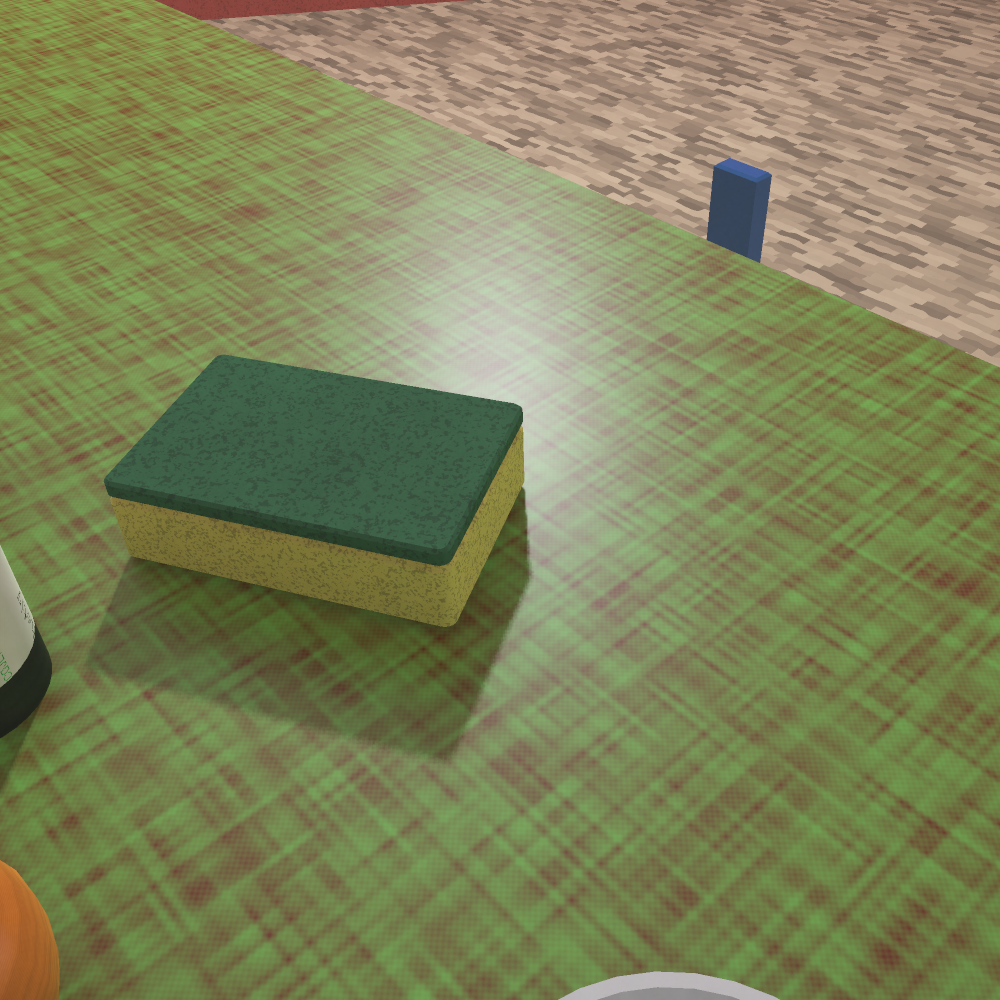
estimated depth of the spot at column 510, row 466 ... 33 centimeters
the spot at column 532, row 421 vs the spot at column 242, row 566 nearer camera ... The spot at column 242, row 566
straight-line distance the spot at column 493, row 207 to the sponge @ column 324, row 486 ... 23 centimeters
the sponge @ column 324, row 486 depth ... 30 centimeters
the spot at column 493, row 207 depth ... 49 centimeters
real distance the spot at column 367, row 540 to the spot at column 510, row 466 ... 6 centimeters
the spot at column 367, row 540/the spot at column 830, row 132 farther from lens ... The spot at column 830, row 132
